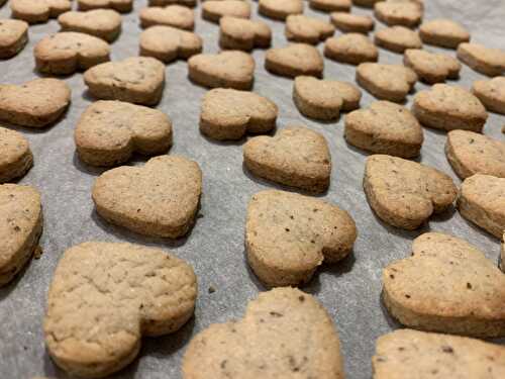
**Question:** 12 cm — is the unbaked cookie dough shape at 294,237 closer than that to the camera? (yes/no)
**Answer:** No.

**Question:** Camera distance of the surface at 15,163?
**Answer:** 29.7 cm from the camera.

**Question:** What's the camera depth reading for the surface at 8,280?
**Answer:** Approximately 25.9 cm.

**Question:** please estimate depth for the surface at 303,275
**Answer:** Close to 26.9 cm.

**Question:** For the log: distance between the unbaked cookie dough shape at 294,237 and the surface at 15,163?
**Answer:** approx 12.5 cm

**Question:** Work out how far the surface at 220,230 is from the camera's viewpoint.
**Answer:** Depth: 29.4 cm.

